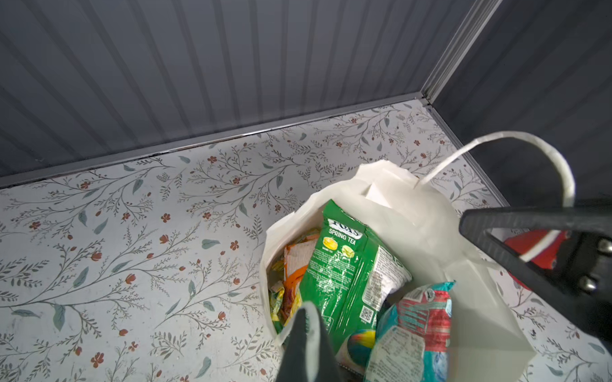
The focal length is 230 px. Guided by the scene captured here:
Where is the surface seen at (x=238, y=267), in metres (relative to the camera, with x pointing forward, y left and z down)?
(0.408, 0.121, 0.130)

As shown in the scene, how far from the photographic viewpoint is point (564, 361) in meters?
0.395

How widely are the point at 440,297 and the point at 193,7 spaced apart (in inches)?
19.12

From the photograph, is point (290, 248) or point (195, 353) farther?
point (195, 353)

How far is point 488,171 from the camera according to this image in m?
0.626

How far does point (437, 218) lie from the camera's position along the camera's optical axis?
8.84 inches

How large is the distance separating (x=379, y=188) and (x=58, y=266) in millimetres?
521

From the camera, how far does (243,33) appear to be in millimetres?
409

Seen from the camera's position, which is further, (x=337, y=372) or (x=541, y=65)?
(x=541, y=65)

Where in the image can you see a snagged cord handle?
(565, 171)

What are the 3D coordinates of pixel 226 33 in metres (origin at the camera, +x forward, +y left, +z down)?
(0.398, 0.139, -0.257)

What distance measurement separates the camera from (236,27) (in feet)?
1.298

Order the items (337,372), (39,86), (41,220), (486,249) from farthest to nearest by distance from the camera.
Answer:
(41,220)
(39,86)
(486,249)
(337,372)

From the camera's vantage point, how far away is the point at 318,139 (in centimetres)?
56.6

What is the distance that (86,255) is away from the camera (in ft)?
1.278

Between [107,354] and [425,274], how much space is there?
457 mm

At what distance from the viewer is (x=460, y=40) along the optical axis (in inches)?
23.49

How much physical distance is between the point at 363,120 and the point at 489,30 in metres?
0.348
